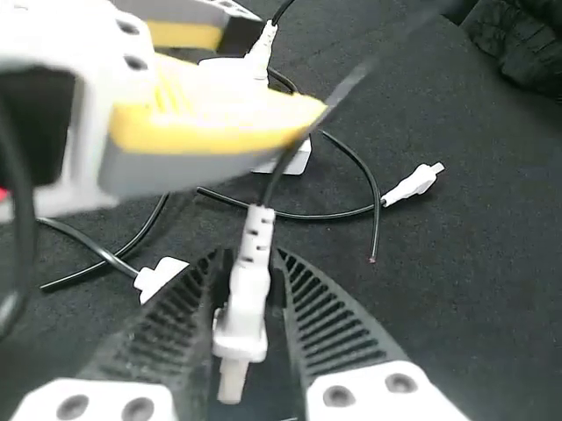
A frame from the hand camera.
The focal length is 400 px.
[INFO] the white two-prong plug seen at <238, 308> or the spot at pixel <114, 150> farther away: the white two-prong plug seen at <238, 308>
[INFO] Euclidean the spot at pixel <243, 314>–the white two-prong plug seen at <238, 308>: 0.2 centimeters
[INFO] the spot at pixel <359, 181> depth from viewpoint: 28.8 centimeters
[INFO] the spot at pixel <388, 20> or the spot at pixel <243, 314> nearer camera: the spot at pixel <243, 314>
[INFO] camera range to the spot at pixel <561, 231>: 29.6 centimeters
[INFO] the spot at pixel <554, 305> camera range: 26.0 centimeters
